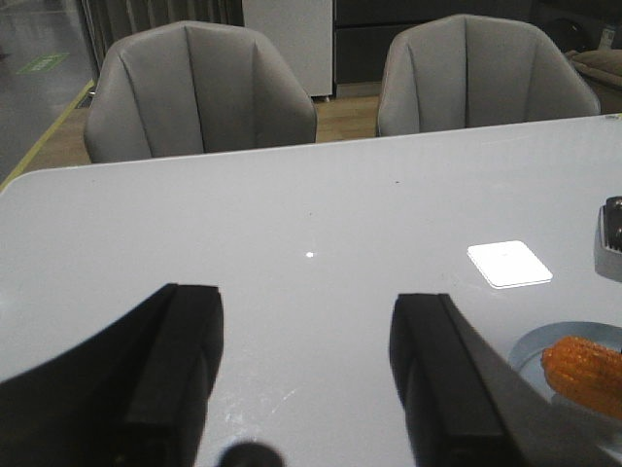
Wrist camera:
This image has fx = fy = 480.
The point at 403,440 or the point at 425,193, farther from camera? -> It's the point at 425,193.
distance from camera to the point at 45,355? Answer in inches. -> Roughly 18.6 inches.
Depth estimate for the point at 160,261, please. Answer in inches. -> It's about 23.7 inches away.
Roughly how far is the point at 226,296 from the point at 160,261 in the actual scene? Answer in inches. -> That's roughly 4.6 inches.
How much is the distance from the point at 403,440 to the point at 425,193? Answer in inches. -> Around 16.3 inches, point to point.
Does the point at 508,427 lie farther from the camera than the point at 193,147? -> no
